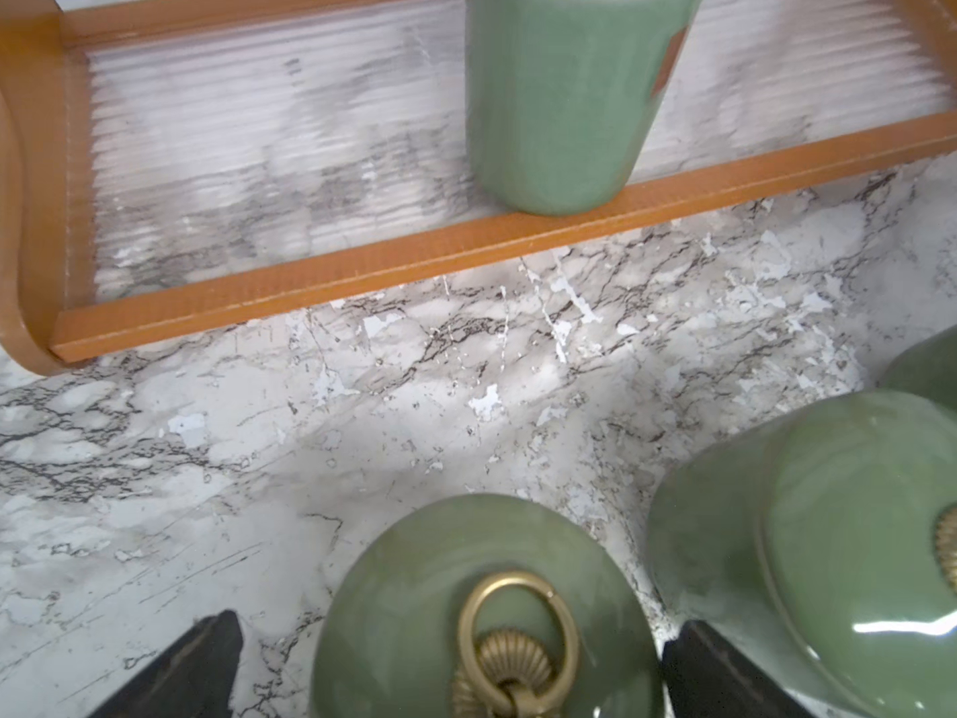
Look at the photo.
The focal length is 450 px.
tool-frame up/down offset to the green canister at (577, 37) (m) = up by 0.112
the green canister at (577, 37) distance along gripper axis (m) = 0.096
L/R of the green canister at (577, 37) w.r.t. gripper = right
